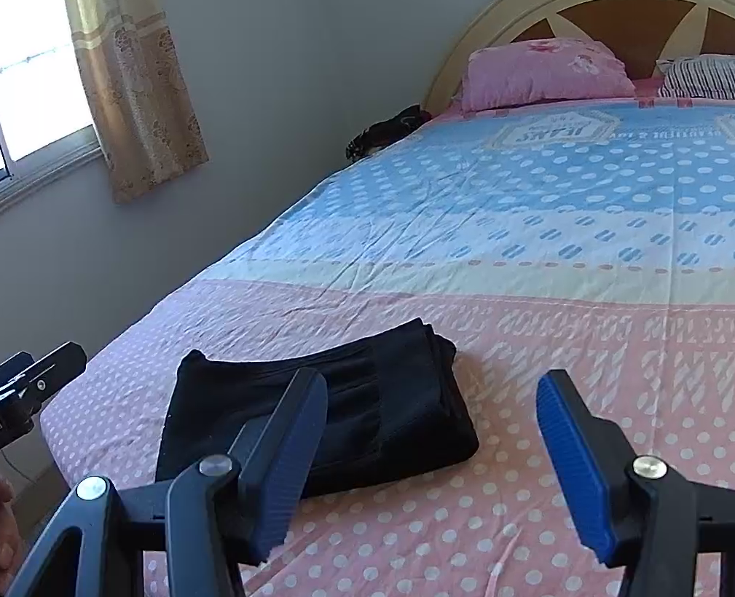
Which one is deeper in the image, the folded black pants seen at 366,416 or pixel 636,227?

That's pixel 636,227.

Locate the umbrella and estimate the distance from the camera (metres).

The camera can't see the umbrella from here.

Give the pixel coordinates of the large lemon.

The camera can't see the large lemon from here.

